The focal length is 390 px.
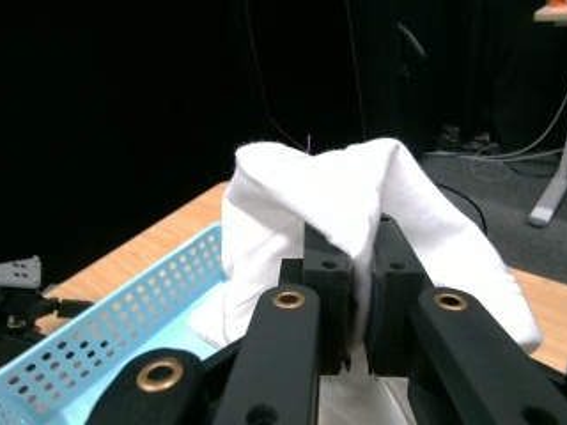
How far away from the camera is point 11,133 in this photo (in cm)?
105.8

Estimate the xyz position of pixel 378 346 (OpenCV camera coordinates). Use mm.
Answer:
(20, 27, 78)

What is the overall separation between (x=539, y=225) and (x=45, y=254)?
5.621 feet

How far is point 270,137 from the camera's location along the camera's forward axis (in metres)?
1.701

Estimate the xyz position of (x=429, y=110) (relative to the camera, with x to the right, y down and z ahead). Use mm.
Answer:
(705, -490, 1804)

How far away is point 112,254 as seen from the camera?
2.095ft

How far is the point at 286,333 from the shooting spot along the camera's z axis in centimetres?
6.1

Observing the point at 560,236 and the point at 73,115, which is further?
the point at 560,236

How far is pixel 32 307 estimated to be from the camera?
1.492 ft

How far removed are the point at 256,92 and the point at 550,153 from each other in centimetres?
136.0

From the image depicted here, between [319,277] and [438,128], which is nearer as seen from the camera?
[319,277]

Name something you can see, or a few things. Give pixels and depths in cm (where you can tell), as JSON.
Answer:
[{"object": "basket", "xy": [103, 349], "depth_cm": 43.1}, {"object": "cloth", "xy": [353, 190]}]

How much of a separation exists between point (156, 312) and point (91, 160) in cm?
91.8

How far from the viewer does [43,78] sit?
1067 mm

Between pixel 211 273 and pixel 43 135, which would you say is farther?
pixel 43 135

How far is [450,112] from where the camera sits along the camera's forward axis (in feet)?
6.545

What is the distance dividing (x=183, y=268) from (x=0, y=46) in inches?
35.13

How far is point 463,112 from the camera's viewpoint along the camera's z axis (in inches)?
75.48
